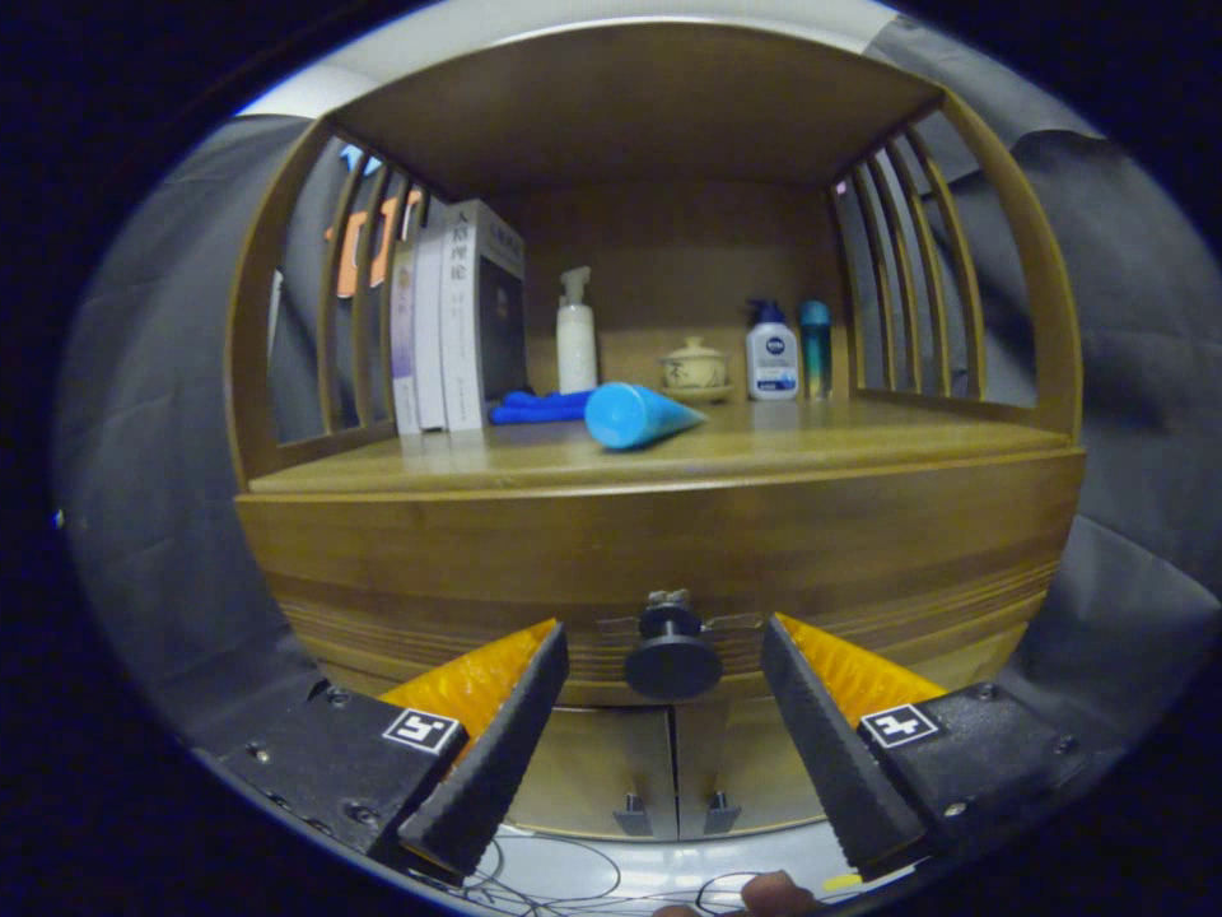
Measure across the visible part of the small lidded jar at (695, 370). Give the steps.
Real size: about 8.6 cm
Opposite edges: (663, 376), (726, 365)
Size in the image = sqrt((726 - 663)^2 + (376 - 365)^2) = 64 px
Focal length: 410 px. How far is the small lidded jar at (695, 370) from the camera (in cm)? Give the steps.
Depth = focal length * real size / size in the image = 410 * 8.6 / 64 = 55.1 cm
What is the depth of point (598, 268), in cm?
53.7
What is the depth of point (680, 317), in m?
0.560
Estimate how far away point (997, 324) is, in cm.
58.9
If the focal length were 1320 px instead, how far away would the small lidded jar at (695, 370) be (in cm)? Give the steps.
Depth = focal length * real size / size in the image = 1320 * 8.6 / 64 = 177.4 cm
